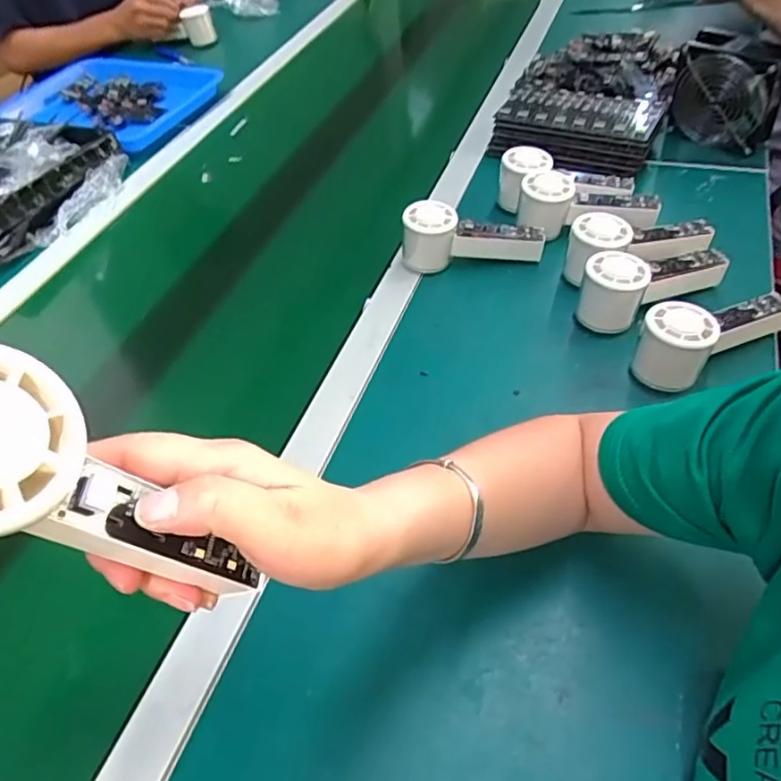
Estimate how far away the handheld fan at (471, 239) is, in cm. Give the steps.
Edge pixels: (402, 239), (545, 238)
Physical span ~ 15.6 cm
Span in pixels = sqrt((545 - 402)**2 + (239 - 238)**2) = 143 px
Focal length ~ 600 px
Distance from the camera = focal length * physical span / span in pixels = 600 * 15.6 / 143 = 65.5 cm
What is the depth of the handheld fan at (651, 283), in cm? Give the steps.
Edge pixels: (581, 283), (720, 282)
Physical span ~ 13.4 cm
Span in pixels = sqrt((720 - 581)**2 + (283 - 282)**2) = 139 px
Distance from the camera = focal length * physical span / span in pixels = 600 * 13.4 / 139 = 57.8 cm
